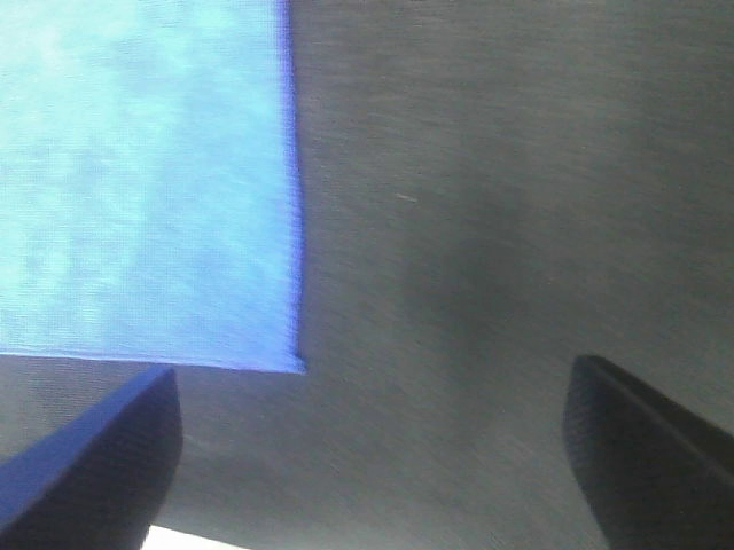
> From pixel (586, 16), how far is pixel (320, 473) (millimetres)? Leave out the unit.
190
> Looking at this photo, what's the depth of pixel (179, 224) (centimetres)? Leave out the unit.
23.5
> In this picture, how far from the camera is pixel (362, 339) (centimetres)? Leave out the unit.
21.7
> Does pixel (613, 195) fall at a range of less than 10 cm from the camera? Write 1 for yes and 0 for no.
0
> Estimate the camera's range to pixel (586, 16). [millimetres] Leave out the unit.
185
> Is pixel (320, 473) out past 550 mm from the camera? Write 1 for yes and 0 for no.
0
